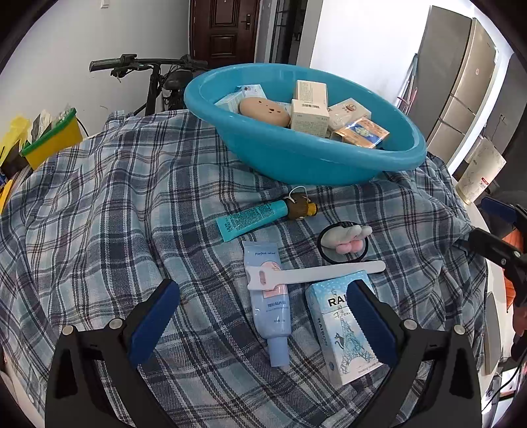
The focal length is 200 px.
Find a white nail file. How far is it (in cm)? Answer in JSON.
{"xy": [262, 278], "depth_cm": 15.9}
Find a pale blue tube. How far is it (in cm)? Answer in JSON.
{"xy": [271, 311], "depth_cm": 14.5}
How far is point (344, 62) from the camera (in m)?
1.044
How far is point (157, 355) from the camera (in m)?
0.115
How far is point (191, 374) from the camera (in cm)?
10.6
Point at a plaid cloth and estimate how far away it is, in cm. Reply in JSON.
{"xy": [118, 213], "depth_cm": 16.7}
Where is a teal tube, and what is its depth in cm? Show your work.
Position in the image: (235, 225)
Edge pixels: (220, 231), (286, 205)
Apparent size = sqrt((286 - 220)**2 + (231 - 205)**2) = 71 px
Real size ~ 7.1 cm
Distance = focal length * real size / apparent size = 200 * 7.1 / 71 = 20.0 cm
